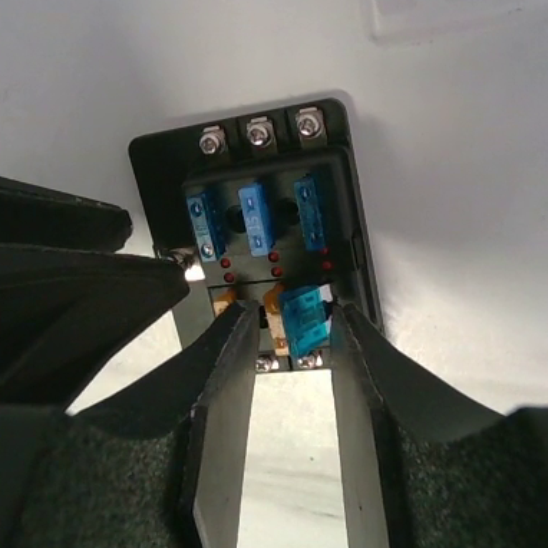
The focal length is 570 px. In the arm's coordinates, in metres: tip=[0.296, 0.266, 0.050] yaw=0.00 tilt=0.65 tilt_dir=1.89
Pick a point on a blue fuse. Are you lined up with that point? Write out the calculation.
Blue fuse: pixel (257, 217)
Going straight down, the gripper lands at: (292, 300)
Gap right in the image ≈ -0.009 m
Gap up in the image ≈ 0.024 m
Image right, in the arm's axes = (cos(yaw), sin(yaw)) = (cos(0.00), sin(0.00)) = (1.000, 0.000)
Image up, in the arm's axes = (-sin(yaw), cos(yaw)) = (0.000, 1.000)
Move = gap right × image right + gap up × image up = -0.009 × (1.000, 0.000) + 0.024 × (0.000, 1.000) = (-0.009, 0.024) m
New position = tip + move = (0.296, 0.266) + (-0.009, 0.024) = (0.287, 0.290) m
Distance to move = √((-0.009)² + 0.024²) = 0.026 m
Lined up (within 0.02 m)? 0.026 ≥ 0.02, so no
